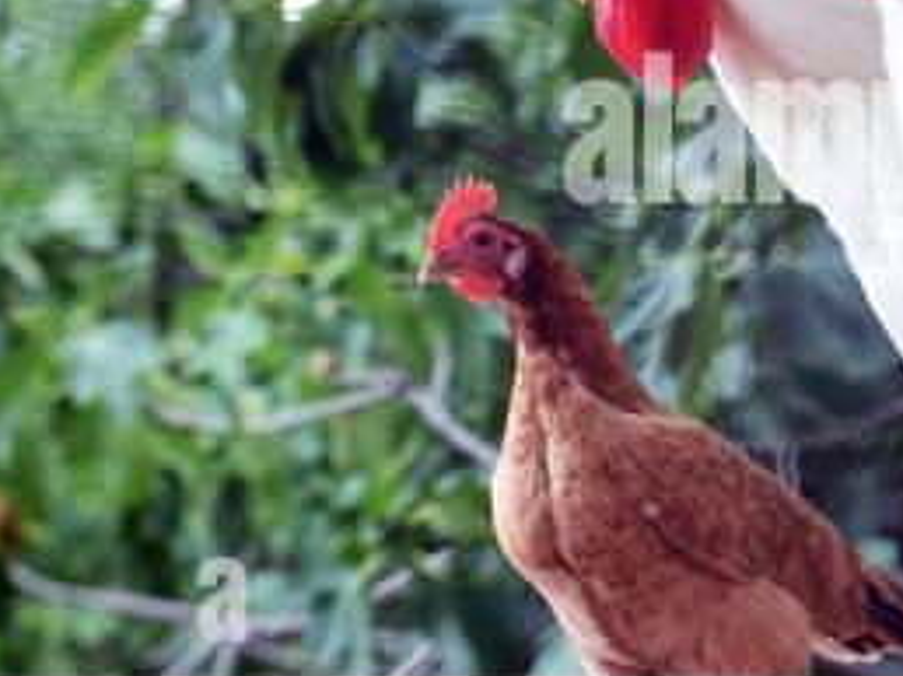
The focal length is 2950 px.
**Please report the distance between the lens and the brown hen at (x=649, y=495). Answer in m. No need to be exact.**
About 1.3 meters

